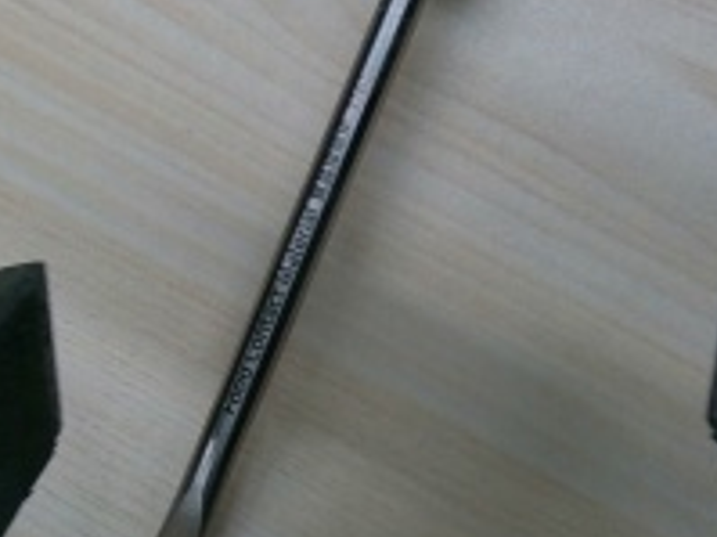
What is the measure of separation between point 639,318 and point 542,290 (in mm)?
16

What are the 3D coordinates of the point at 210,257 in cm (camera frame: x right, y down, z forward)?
(-2.6, -0.2, 13.8)

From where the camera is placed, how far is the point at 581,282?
13.3 centimetres

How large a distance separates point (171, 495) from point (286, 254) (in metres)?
0.05

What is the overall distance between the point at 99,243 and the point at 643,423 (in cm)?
9.9

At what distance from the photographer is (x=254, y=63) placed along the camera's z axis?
0.14 metres

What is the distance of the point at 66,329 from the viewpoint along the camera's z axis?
140mm

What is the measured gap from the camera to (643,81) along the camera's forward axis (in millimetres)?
133

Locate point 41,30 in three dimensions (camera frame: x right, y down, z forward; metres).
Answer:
(-0.059, -0.045, 0.142)

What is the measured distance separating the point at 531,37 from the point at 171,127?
0.07 m

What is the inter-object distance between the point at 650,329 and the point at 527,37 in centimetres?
5.3

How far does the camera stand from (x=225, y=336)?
138 mm

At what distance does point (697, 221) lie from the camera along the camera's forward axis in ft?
0.43

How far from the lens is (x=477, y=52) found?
135mm

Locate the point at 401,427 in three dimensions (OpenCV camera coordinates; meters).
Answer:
(0.007, 0.027, 0.134)

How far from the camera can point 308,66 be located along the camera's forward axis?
13.8 centimetres

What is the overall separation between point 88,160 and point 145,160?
0.01 metres

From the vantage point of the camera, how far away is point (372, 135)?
0.447ft
